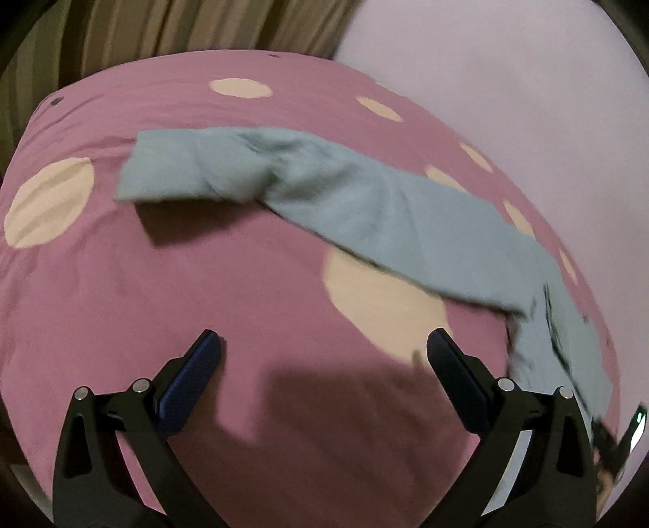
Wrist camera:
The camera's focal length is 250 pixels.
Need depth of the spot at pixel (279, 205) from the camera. The camera is 15.5 cm from the spot at pixel (279, 205).
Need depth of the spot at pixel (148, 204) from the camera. The camera is 13.2 cm from the spot at pixel (148, 204).
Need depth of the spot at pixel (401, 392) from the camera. The camera is 12.2 cm from the spot at pixel (401, 392).
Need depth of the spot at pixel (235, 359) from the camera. The camera is 10.5 cm from the spot at pixel (235, 359).
